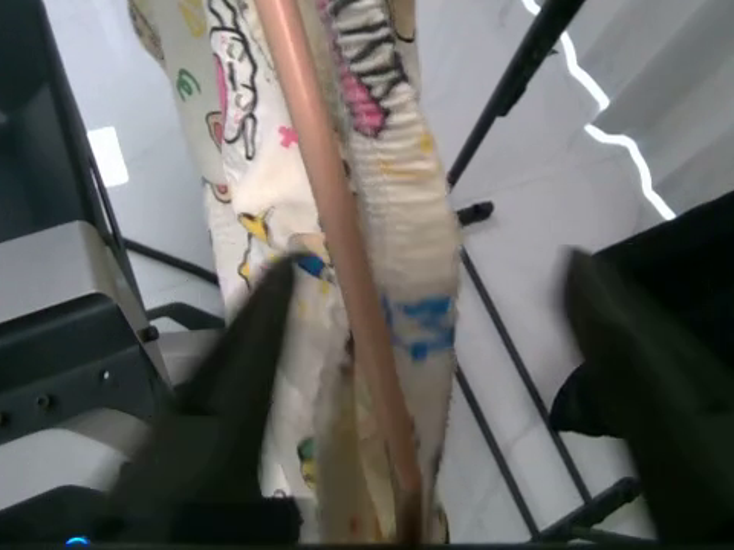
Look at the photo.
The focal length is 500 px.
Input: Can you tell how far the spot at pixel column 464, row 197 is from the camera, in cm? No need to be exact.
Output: Estimated at 124 cm.
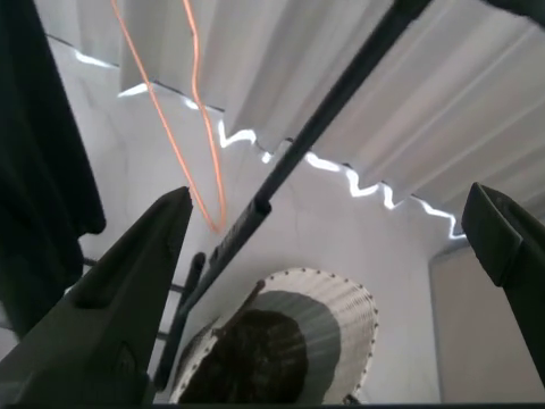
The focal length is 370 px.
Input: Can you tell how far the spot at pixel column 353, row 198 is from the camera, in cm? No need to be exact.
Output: Estimated at 161 cm.
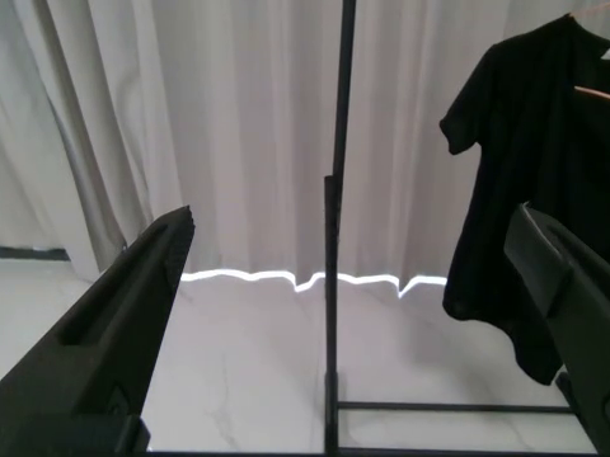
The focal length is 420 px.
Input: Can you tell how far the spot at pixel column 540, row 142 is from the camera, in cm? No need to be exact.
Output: Estimated at 73 cm.
